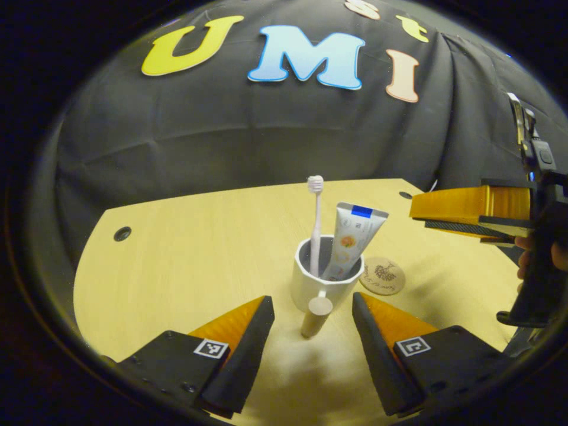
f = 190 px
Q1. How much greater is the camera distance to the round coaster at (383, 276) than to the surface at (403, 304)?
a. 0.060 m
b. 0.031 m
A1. a

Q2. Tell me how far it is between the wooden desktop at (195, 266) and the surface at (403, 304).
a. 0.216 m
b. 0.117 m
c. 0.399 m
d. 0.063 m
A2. c

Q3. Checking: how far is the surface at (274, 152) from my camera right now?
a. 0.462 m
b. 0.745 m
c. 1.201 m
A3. b

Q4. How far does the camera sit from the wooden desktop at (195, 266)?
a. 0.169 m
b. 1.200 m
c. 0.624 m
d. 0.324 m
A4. d

